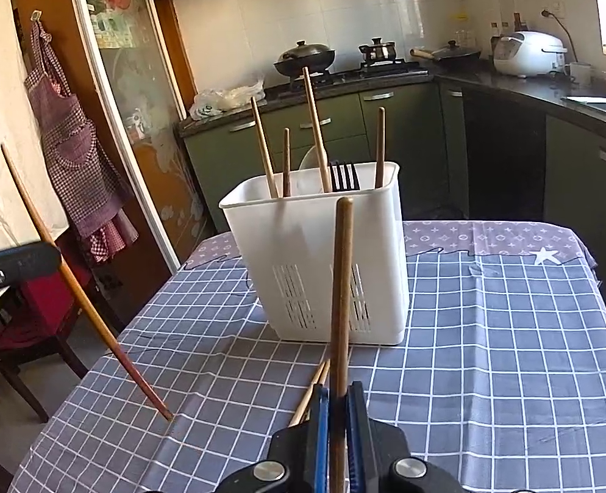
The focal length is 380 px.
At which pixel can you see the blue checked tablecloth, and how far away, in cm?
(486, 362), 28.4 cm

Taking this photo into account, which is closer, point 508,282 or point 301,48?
point 508,282

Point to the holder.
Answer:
[273, 235]

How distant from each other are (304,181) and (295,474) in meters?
0.277

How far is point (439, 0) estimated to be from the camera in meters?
1.856

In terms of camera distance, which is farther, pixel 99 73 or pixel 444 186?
pixel 444 186

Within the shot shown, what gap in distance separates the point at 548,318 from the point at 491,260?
0.376ft

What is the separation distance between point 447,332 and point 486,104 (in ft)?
3.940

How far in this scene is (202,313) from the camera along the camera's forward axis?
0.457 metres

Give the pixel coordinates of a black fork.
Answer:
(344,177)

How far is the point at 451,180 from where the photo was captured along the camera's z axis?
1857mm

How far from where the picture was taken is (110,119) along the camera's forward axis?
1123 mm

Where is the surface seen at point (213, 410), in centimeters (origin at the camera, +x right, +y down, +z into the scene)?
(-8.5, 14.7, 31.5)

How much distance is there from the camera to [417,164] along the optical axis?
1851mm

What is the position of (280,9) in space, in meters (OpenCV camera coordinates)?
(-0.158, -1.410, 1.898)

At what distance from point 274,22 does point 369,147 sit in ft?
3.247

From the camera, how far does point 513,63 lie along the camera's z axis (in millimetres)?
1248

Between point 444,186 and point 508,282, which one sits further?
point 444,186

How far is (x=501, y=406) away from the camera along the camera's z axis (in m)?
0.242

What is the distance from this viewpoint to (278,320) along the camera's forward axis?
1.176ft
